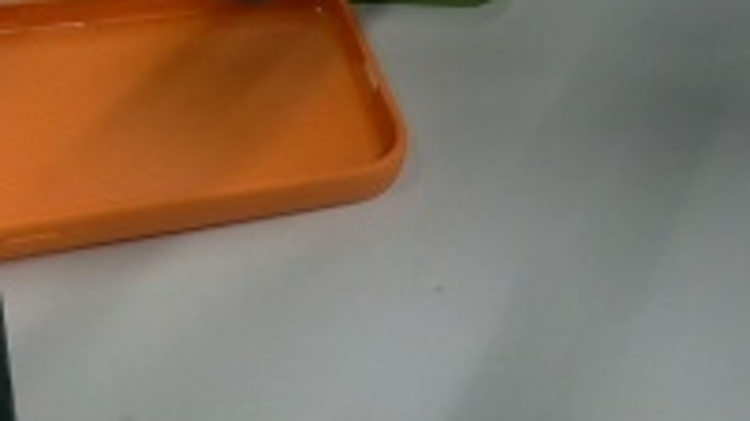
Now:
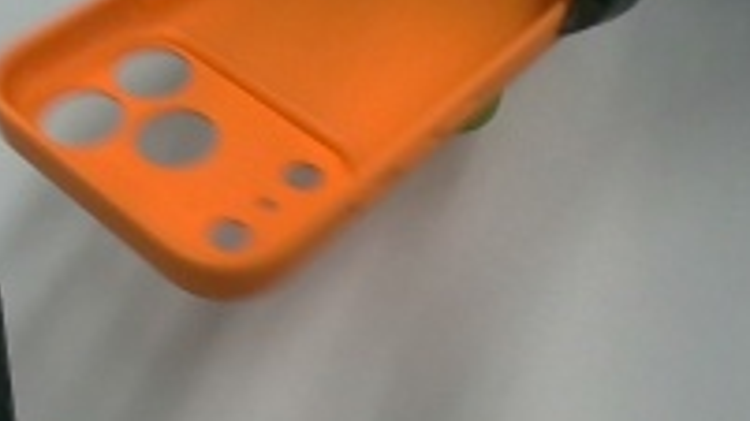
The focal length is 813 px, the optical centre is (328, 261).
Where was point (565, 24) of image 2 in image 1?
moved
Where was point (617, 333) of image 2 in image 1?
[594, 215]
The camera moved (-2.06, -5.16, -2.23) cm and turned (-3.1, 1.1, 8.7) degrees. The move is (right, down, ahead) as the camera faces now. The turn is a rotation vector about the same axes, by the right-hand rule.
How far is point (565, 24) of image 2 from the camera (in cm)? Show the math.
Match in image 1: it moved, so can't triangulate
Depth by eye ~ 18.2 cm
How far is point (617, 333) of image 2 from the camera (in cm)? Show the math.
Match in image 1: (594, 215)
Lens distortion: small
Without the rotation = (594, 215) rotated by (3.1, -1.1, -8.7) degrees = (565, 133)
Disparity in y = 133 - 333 = -200 px
Pixels from centre = 133 - 261 = -128 px
Depth = (focal length * move down - pixels from centre * move ahead) / disparity = (813 * (-5.16) - (-128) * (-2.23)) / (-200) = (-4195.08 - 285.44) / (-200) = -4480.52 / (-200) = 22.4 cm
